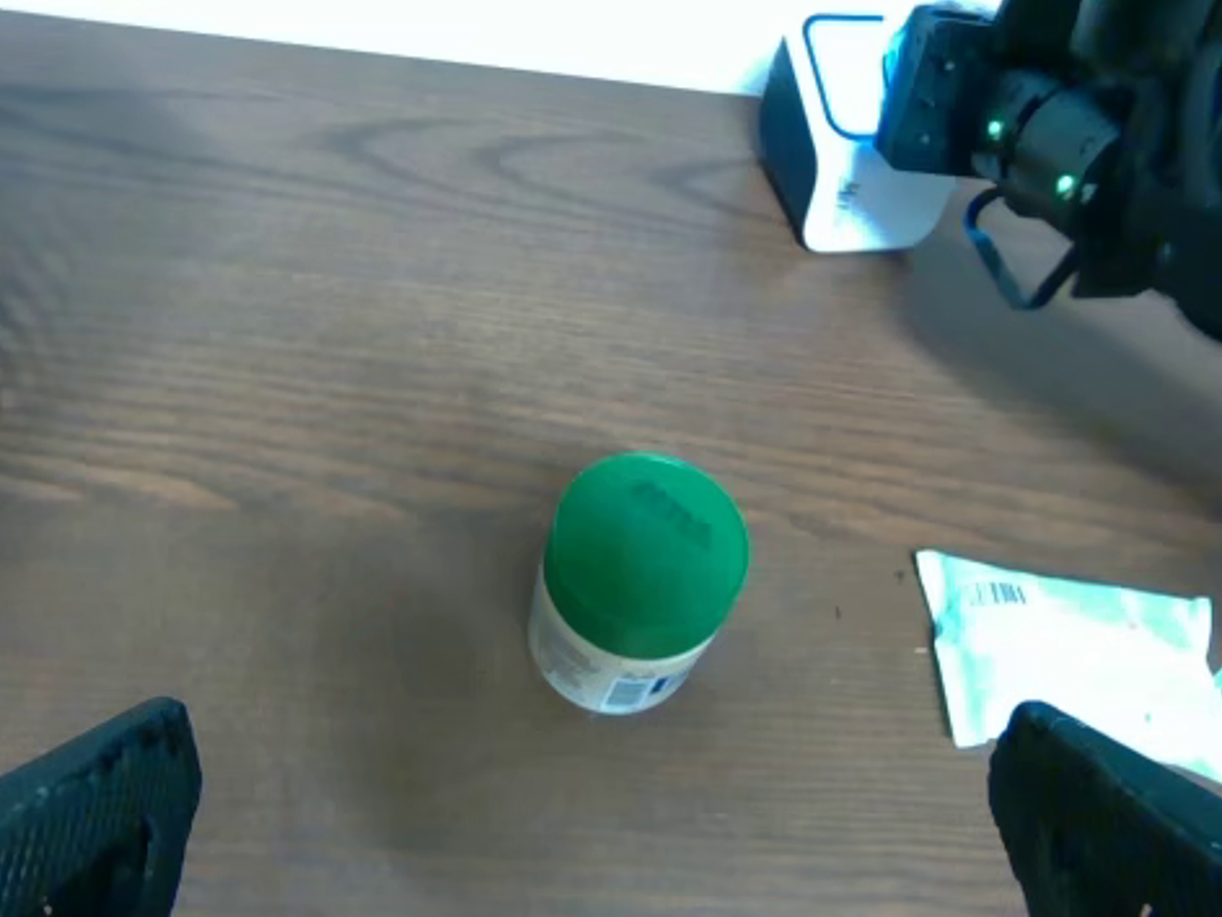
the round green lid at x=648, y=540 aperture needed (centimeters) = 6.3
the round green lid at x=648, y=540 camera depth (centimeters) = 27.0
